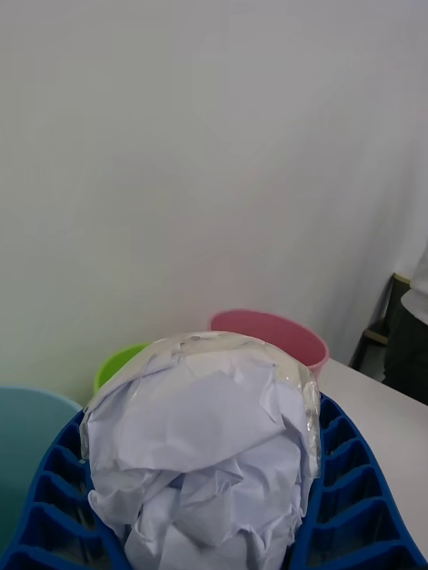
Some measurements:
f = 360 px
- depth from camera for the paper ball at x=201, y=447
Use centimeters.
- approx. 7.9 centimeters
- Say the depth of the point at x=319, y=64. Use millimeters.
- approx. 596 millimeters
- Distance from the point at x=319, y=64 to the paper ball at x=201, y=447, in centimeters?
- approx. 68.2 centimeters
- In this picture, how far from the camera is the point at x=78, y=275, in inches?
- approx. 15.7 inches
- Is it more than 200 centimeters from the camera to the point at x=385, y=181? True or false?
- false
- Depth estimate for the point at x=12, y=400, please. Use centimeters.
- approx. 30.1 centimeters
